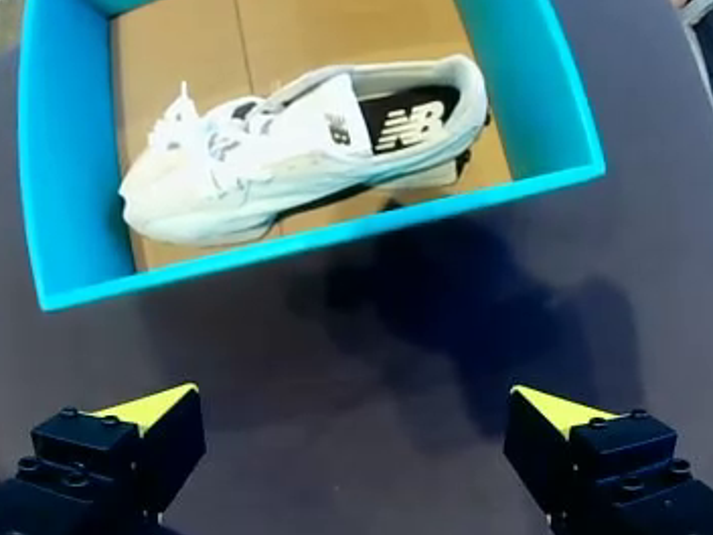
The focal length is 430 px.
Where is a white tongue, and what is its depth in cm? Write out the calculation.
Pixel: (325, 120)
Edge pixels: (290, 137), (361, 112)
Span in pixels = √((361 − 290)² + (137 − 112)²) = 75 px
Real span ≈ 4.6 cm
Distance = focal length × real span ÷ span in pixels = 430 × 4.6 ÷ 75 = 26.4 cm
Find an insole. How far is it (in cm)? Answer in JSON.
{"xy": [406, 116], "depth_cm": 32.2}
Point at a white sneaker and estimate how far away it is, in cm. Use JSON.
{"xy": [217, 175], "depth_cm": 27.3}
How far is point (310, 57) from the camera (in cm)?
36.3
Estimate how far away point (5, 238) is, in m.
0.36
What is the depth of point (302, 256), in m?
0.36
